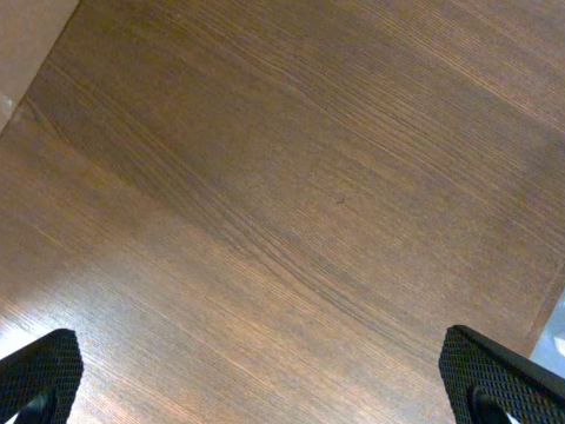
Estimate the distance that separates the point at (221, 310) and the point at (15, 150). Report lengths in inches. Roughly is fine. 11
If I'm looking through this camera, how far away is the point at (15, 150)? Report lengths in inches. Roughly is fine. 16
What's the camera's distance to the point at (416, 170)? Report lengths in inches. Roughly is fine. 16
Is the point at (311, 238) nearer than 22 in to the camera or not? yes
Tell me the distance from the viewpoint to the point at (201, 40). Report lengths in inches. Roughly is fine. 16
